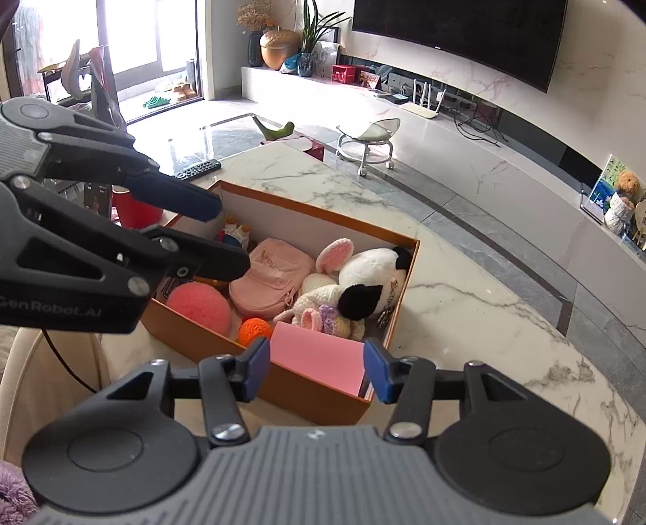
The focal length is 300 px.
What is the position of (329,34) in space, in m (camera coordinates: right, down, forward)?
(0.081, -1.646, 1.621)

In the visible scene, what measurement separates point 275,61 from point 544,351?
235.4 centimetres

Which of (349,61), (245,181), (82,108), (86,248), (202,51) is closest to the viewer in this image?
(86,248)

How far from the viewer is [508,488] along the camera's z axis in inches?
1.23

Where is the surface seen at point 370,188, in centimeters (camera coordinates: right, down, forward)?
(24.7, -39.5, 138.0)

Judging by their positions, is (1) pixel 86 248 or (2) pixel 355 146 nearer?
(1) pixel 86 248

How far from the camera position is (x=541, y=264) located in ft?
3.67

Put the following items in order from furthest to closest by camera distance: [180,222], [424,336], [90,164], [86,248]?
[424,336] → [180,222] → [90,164] → [86,248]

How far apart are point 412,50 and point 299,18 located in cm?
101.2

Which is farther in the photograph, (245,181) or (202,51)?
(202,51)

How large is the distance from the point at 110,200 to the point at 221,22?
2530mm

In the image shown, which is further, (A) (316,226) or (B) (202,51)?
(B) (202,51)

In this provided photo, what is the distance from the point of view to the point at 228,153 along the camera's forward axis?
1.57m

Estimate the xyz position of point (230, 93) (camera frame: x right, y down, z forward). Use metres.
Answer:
(-0.810, -1.655, 2.365)

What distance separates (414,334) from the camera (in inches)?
15.51

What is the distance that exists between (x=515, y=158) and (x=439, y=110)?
511 mm

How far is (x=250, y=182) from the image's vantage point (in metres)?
0.61

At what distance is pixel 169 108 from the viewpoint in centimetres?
218.7

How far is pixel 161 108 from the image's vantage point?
217.1 centimetres

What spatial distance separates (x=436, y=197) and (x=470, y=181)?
0.680 ft

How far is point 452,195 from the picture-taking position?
4.605ft

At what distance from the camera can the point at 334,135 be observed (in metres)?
1.77

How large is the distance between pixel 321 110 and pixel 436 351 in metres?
1.84
